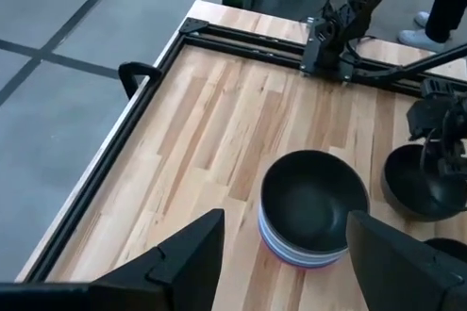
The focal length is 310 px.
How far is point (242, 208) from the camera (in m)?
0.574
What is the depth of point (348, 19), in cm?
64.3
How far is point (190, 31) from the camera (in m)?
0.787
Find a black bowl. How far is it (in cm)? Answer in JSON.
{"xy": [407, 184], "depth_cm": 58.5}
